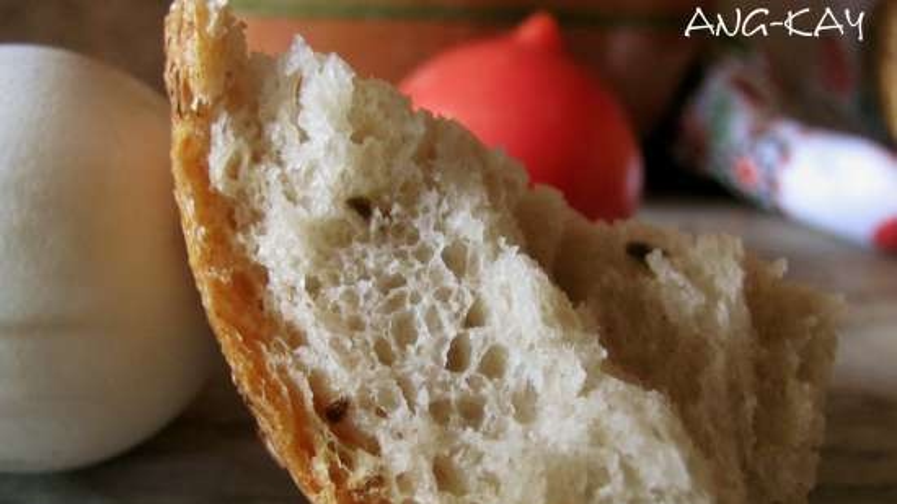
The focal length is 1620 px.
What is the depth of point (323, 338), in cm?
31.0
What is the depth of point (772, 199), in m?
0.506
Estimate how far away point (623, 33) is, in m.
0.516
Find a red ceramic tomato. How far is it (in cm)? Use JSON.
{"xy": [539, 114], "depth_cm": 44.5}
